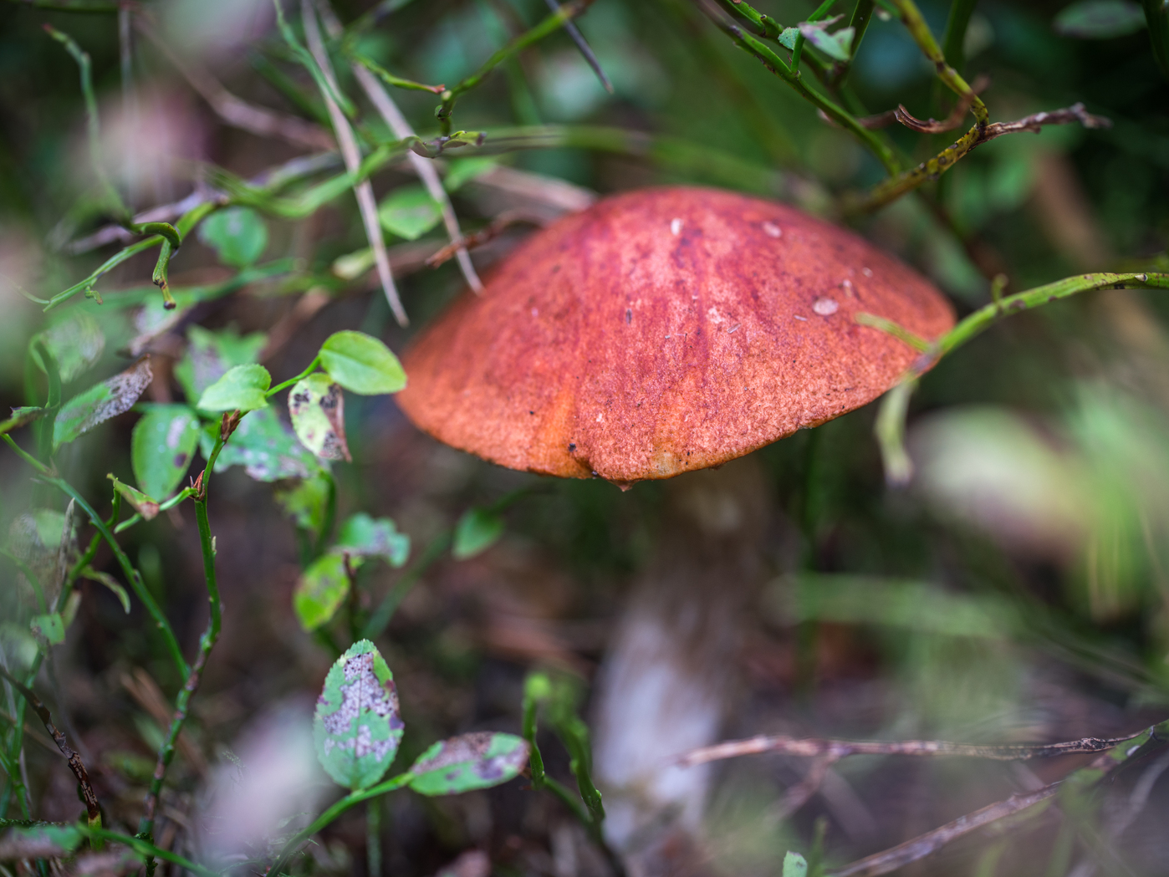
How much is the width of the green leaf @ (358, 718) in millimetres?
Probably around 13 mm.
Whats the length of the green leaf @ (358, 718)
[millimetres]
Estimated 21 mm.
